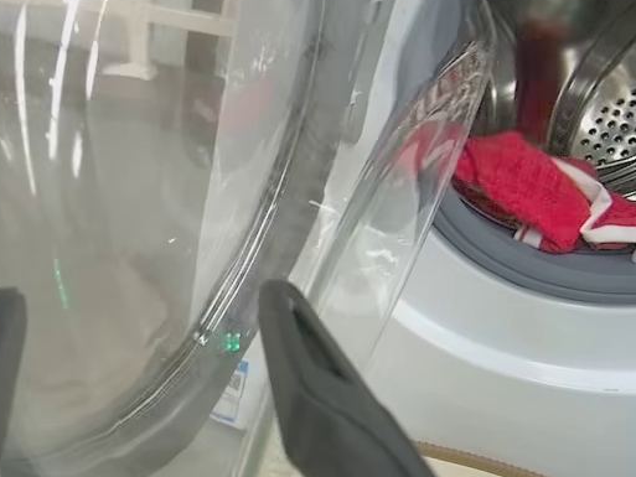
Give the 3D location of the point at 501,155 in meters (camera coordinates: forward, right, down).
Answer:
(0.553, 0.146, -0.069)

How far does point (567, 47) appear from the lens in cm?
74.8

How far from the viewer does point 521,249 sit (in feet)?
1.763

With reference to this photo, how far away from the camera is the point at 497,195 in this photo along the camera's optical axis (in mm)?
553

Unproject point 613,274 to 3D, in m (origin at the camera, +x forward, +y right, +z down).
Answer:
(0.530, 0.216, 0.026)

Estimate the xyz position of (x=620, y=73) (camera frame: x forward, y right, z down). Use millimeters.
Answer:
(758, 326, -184)

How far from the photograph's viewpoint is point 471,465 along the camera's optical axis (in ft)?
1.922

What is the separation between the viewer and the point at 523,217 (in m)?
0.557

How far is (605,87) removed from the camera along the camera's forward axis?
2.524ft

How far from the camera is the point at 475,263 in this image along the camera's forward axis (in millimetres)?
536

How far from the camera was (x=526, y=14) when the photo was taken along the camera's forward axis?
729 millimetres

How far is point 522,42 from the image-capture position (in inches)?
29.60
